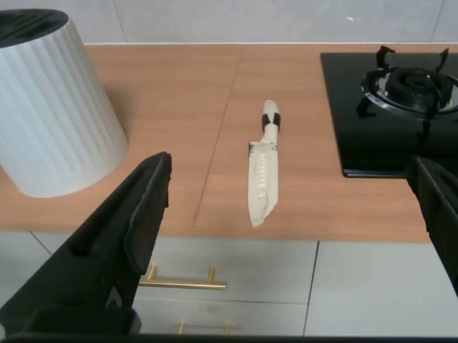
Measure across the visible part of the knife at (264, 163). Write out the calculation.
Actual size ≈ 4.3 cm
Opposite edges: (248, 163), (277, 164)
Size in pixels = sqrt((277 - 248)^2 + (164 - 163)^2) = 29 px
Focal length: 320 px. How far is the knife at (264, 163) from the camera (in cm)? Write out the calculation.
Distance from the camera = focal length * actual size / size in pixels = 320 * 4.3 / 29 = 47.4 cm
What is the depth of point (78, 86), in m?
0.37
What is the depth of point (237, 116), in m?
0.56
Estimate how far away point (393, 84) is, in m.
0.60
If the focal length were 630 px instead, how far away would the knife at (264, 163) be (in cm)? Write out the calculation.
Distance from the camera = focal length * actual size / size in pixels = 630 * 4.3 / 29 = 93.4 cm
